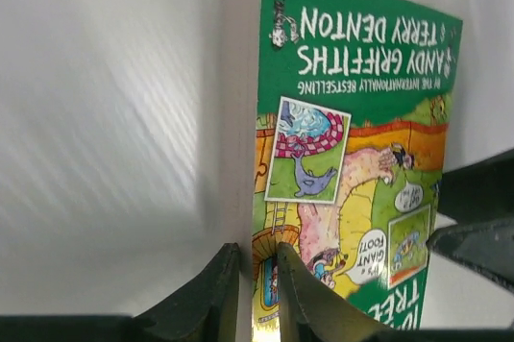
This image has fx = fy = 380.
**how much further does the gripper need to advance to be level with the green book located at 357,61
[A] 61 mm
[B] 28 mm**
A

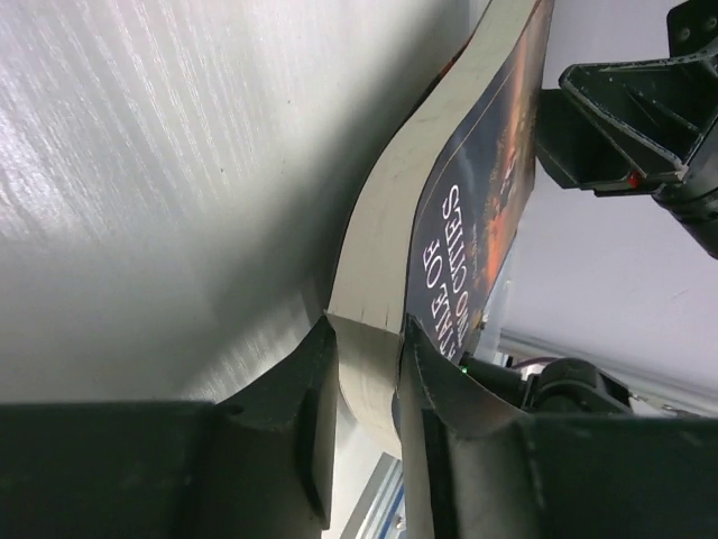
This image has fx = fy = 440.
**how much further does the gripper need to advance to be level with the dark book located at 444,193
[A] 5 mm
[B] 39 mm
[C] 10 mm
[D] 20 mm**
B

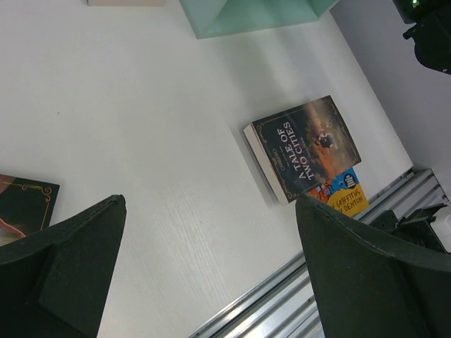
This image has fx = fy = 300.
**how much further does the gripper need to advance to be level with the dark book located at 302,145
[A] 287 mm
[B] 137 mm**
A

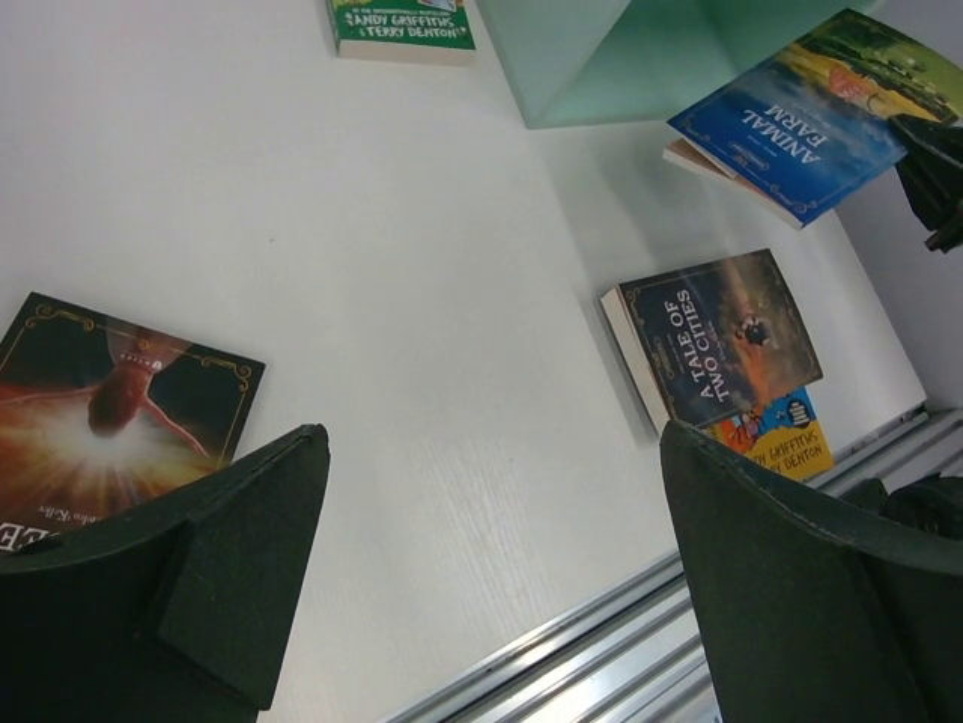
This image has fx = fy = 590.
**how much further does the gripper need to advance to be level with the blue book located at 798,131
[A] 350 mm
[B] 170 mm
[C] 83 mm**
A

